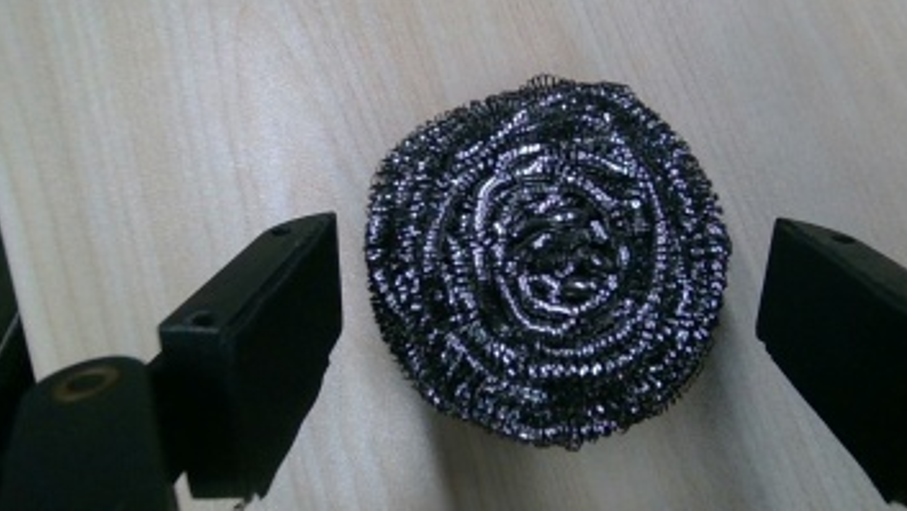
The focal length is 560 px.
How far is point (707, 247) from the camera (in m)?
0.08
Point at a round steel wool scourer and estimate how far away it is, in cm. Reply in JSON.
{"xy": [545, 250], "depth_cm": 8.1}
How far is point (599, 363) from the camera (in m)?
0.08
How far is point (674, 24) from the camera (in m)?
0.12
